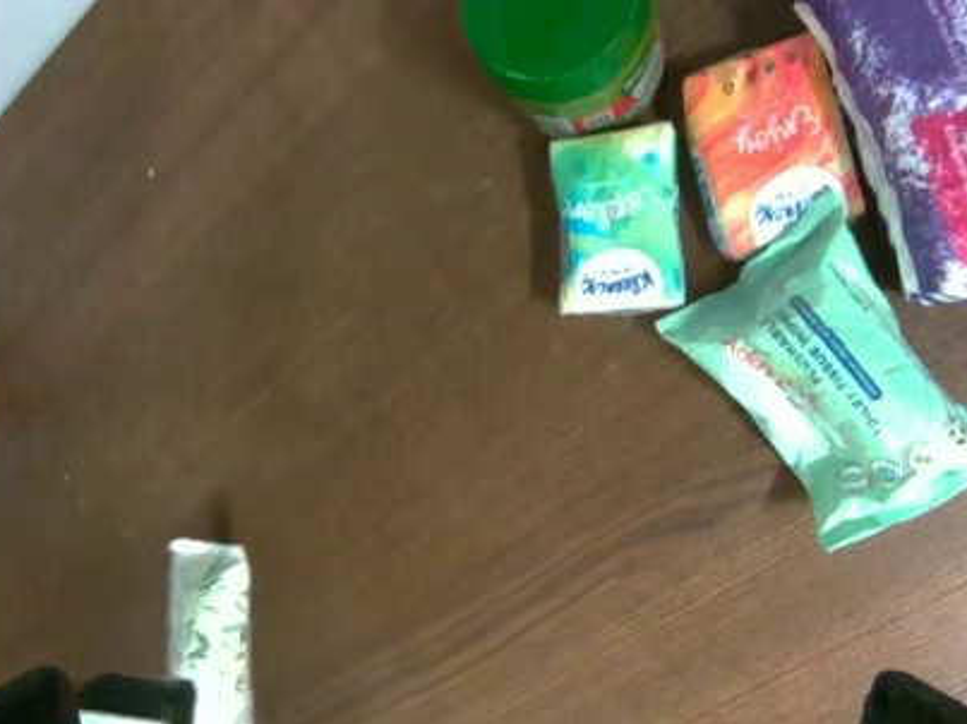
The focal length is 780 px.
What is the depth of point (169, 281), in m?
0.435
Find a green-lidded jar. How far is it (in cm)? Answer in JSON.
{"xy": [572, 51], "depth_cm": 26.9}
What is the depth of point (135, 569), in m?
0.457
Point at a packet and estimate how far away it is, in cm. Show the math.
Position in the image: (886, 447)
Endpoints: (748, 264), (934, 506)
Size in pixels = sqrt((934 - 748)^2 + (506 - 264)^2) = 305 px
Physical size ≈ 11.8 cm
Depth = focal length * physical size / size in pixels = 780 * 11.8 / 305 = 30.2 cm
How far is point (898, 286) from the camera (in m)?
0.316
